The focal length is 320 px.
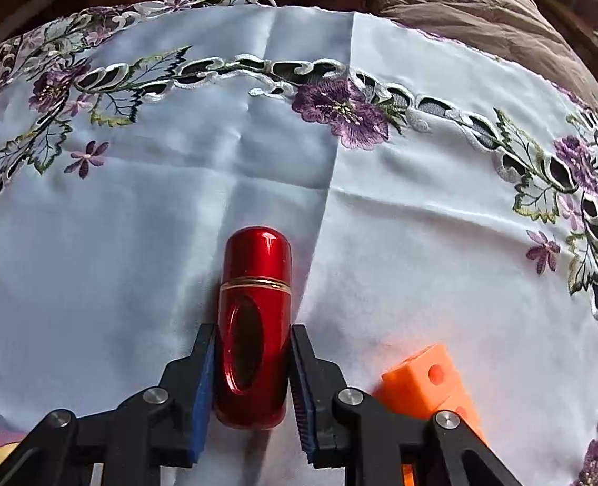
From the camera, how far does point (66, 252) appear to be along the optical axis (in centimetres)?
12.5

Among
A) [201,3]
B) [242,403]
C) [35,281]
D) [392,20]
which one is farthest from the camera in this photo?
[392,20]

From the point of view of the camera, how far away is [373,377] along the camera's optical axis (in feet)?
0.382

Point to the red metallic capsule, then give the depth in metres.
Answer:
[253, 319], 0.104 metres

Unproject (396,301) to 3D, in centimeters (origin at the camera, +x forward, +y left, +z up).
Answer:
(13.1, -4.2, -2.4)

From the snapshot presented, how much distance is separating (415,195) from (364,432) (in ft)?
0.391

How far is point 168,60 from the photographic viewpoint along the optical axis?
7.59 inches

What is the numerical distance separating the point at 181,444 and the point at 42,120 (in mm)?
239

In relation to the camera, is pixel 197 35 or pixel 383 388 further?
pixel 197 35

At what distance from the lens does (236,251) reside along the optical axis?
116mm

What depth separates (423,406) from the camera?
95mm

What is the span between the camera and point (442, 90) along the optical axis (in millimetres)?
198

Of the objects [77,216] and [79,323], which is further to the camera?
[77,216]

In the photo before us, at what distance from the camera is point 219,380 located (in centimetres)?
9.8

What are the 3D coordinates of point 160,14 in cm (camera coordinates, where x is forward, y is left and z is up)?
(23.5, 12.3, 22.5)

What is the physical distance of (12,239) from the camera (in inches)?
4.86

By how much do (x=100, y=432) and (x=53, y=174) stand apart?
15.2 centimetres

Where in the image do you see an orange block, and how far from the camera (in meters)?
(431, 382), 0.100 meters

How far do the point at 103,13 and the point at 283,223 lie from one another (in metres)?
0.299
